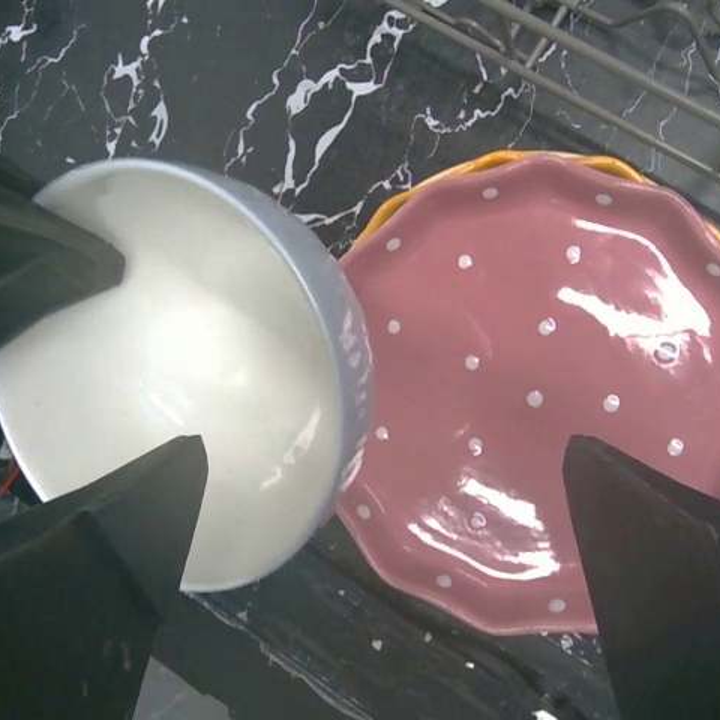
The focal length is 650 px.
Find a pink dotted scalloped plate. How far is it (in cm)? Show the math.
Pixel: (570, 318)
Edge pixels: (562, 630), (567, 162)
Size in pixels = √((567 - 562)² + (630 - 162)²) = 468 px
Actual size ≈ 19.1 cm
Distance = focal length · actual size / size in pixels = 650 · 19.1 / 468 = 26.5 cm
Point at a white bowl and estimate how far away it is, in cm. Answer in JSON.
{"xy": [216, 351], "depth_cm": 21.8}
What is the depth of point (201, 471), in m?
0.15
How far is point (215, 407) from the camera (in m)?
0.22
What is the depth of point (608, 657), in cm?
12.2
